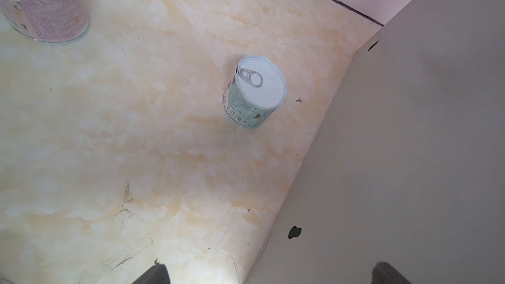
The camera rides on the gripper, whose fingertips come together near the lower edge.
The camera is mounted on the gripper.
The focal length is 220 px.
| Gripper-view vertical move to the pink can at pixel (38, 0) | up |
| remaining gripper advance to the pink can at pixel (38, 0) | 183 millimeters |
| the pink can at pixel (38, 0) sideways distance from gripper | left 214 millimeters |
